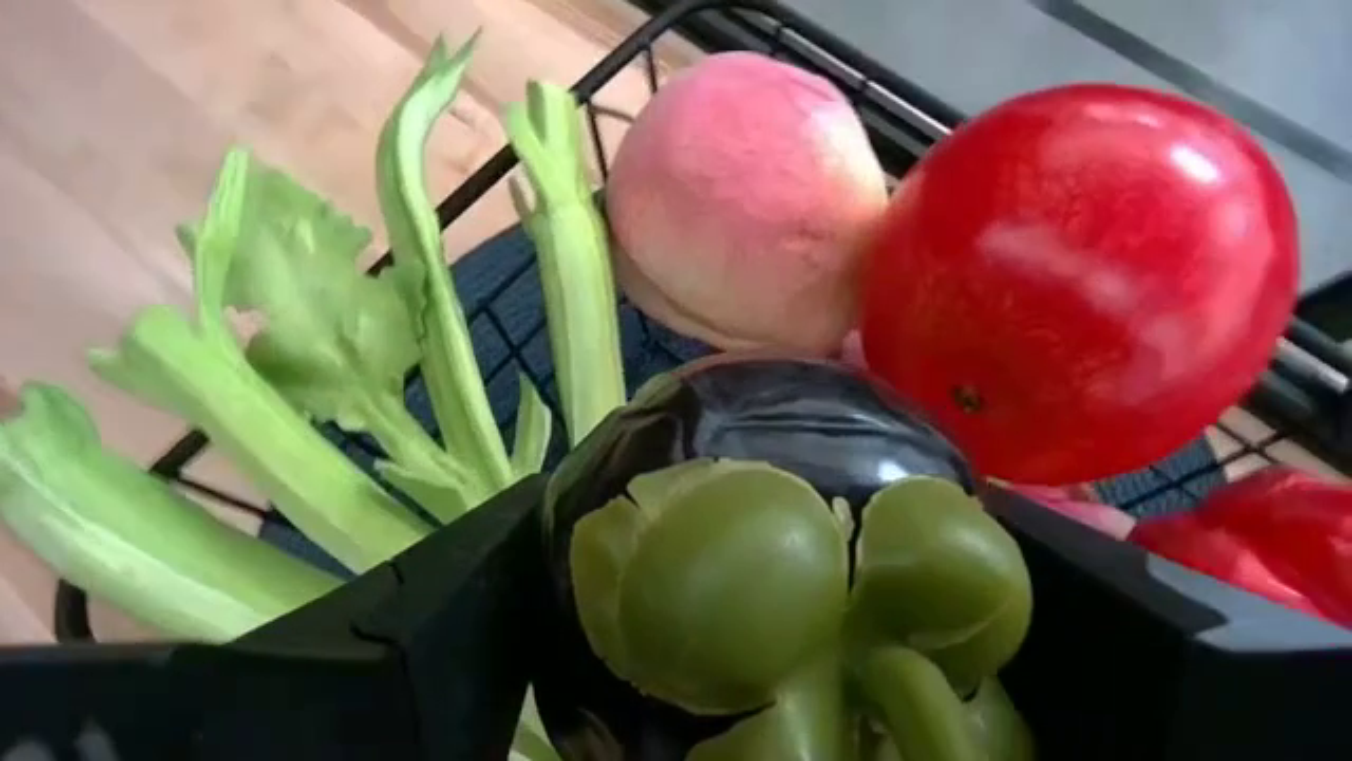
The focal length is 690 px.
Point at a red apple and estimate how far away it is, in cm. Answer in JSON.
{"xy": [1082, 254], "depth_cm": 11.8}
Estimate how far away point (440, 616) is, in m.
0.064
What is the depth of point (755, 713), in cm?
6.6
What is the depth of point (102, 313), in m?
0.282
